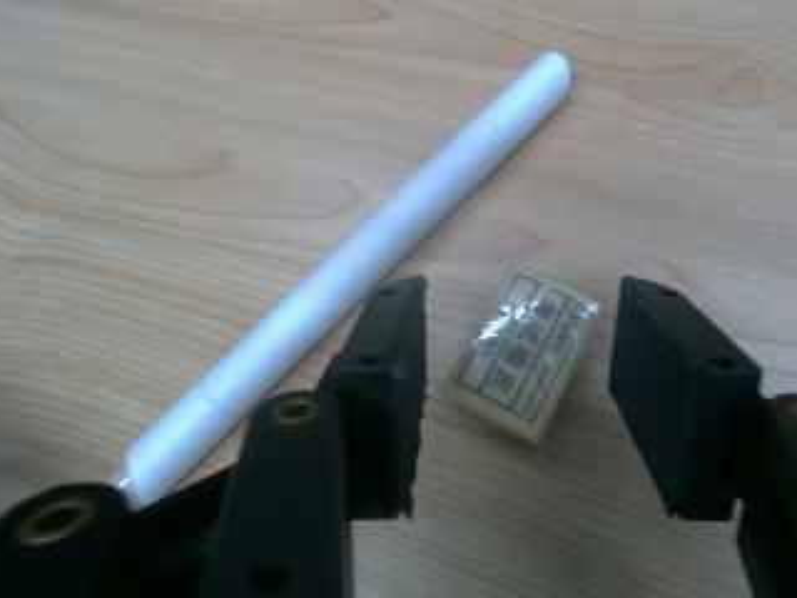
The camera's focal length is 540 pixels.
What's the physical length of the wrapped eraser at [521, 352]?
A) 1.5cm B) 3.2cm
B)
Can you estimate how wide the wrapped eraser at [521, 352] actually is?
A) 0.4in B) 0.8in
B)
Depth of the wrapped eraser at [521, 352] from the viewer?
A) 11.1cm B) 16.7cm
A)
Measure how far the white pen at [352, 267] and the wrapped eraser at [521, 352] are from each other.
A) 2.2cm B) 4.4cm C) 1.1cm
B)
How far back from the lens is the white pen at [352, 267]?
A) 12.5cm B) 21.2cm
A)
